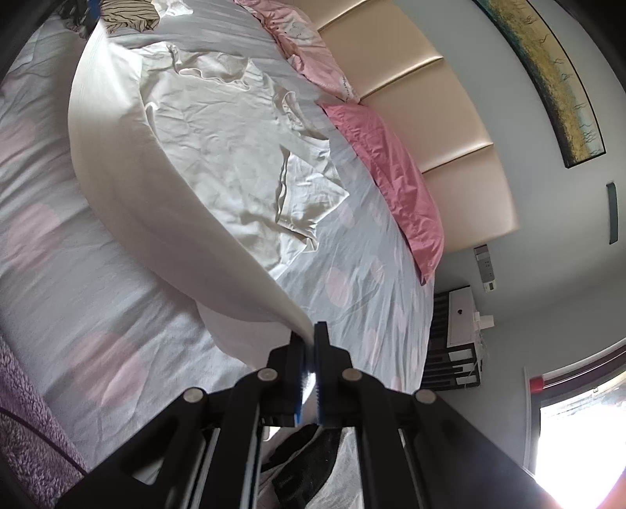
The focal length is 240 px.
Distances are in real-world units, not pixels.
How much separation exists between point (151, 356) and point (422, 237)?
2.824 ft

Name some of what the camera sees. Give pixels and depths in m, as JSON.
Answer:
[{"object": "headboard", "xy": [442, 129], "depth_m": 0.888}, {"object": "white T-shirt", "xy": [219, 165], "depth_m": 0.315}]

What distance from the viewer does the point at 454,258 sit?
4.142 ft

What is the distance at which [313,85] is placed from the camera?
0.714m

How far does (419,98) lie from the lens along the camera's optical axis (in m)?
0.854

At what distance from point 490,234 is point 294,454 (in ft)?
4.249

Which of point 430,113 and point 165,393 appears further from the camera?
point 430,113

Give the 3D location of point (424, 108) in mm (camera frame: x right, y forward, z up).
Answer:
(533, 872, 721)

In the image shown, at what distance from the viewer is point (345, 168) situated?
638 mm

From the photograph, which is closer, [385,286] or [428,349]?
[385,286]

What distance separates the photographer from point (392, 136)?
80.0 cm

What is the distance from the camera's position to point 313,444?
0.799 feet

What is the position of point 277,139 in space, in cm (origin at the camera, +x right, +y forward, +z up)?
(-6.5, 43.9, 24.5)

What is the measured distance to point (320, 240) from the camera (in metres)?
0.442

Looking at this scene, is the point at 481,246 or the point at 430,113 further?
the point at 481,246

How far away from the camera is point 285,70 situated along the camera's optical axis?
60.9 centimetres

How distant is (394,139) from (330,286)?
0.697 m

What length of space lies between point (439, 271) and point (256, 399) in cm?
152.3
